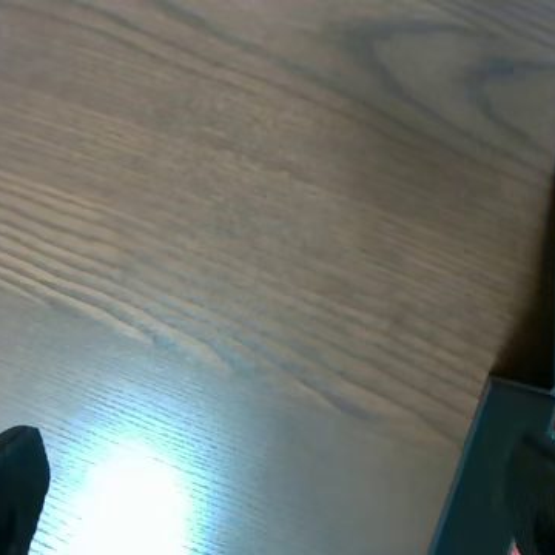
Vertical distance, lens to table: 0.35 m
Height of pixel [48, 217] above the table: 0.00 m
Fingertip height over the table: 0.25 m
